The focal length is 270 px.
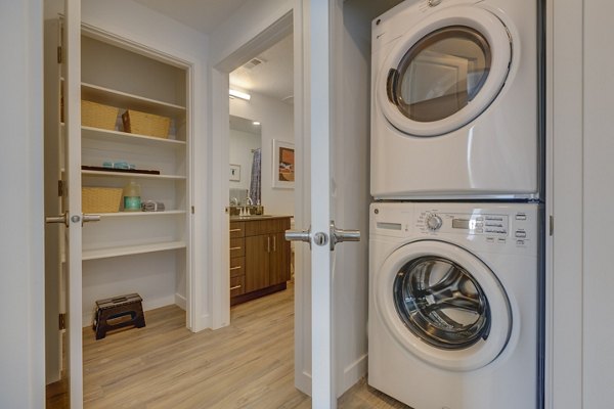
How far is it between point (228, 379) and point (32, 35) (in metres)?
1.66

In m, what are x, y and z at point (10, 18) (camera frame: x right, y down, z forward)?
(-0.74, -0.46, 0.67)

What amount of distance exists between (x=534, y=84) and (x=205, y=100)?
2.04 m

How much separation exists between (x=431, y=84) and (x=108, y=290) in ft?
9.00

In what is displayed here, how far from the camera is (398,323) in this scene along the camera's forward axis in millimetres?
1212

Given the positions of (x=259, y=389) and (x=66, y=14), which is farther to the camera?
(x=259, y=389)

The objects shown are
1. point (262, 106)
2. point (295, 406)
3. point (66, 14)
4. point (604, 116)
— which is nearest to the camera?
point (604, 116)

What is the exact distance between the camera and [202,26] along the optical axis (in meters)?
2.08

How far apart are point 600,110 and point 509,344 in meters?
0.77

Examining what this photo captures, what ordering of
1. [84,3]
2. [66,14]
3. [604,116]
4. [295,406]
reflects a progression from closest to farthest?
[604,116], [66,14], [295,406], [84,3]

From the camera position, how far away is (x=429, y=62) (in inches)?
47.3

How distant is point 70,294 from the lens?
1.01m

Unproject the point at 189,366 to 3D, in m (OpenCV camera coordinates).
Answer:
(-0.71, 0.98, 1.63)

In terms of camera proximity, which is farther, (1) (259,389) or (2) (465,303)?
(1) (259,389)

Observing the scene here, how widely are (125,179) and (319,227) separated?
2365mm

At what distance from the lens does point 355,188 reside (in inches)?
58.3

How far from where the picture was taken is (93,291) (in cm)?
217

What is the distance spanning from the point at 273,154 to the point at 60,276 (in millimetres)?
2597

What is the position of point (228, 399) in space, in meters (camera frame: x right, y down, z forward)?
(-0.39, 0.98, 1.35)

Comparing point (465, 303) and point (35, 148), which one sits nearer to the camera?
point (35, 148)

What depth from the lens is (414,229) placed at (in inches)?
45.8

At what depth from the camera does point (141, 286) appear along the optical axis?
2.42 m

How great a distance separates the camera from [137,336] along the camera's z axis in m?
1.99
